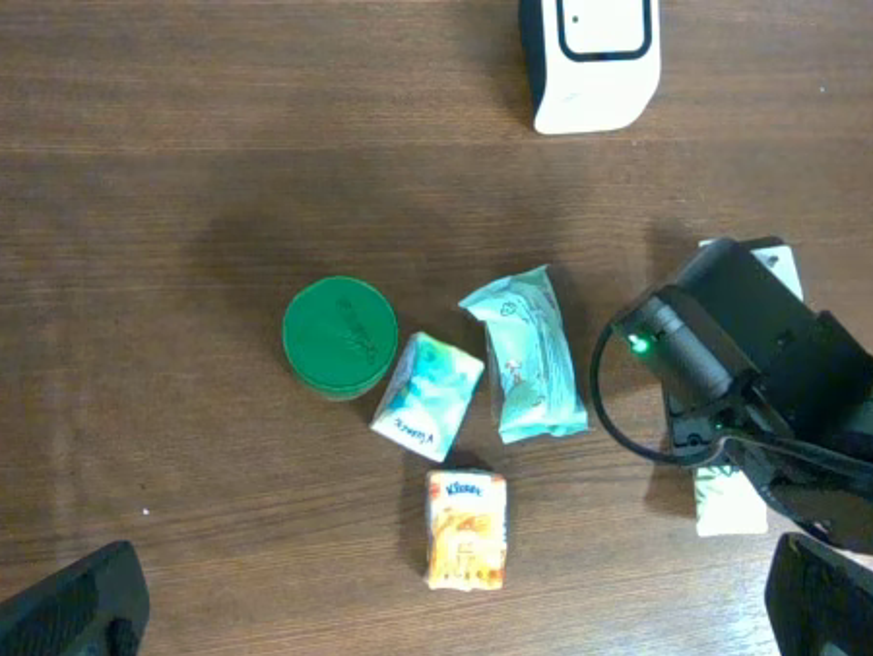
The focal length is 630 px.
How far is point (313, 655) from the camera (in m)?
0.409
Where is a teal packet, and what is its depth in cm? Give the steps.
Location: (513, 303)
Opposite edges: (501, 280), (549, 434)
Apparent span = sqrt((549 - 501)**2 + (434 - 280)**2) = 161 px
Physical span ~ 11.0 cm
Distance from the camera = focal length * physical span / apparent span = 630 * 11.0 / 161 = 43.0 cm
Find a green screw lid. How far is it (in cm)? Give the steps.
Location: (340, 328)
Opposite edges: (298, 295), (381, 377)
Apparent span = sqrt((381 - 298)**2 + (377 - 295)**2) = 117 px
Physical span ~ 6.6 cm
Distance from the camera = focal length * physical span / apparent span = 630 * 6.6 / 117 = 35.5 cm
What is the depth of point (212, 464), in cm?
41.5
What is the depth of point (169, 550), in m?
0.402
